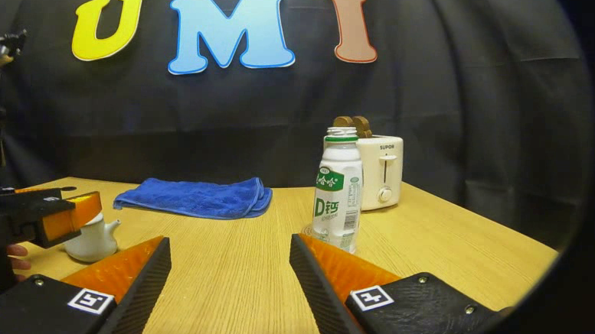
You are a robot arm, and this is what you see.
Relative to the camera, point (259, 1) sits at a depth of 52.8 centimetres.
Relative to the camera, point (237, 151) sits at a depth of 62.7 centimetres.
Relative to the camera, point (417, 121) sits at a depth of 67.6 centimetres.
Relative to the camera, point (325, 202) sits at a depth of 28.7 centimetres.
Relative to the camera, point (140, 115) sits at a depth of 55.1 centimetres.
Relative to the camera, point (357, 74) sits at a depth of 63.1 centimetres.
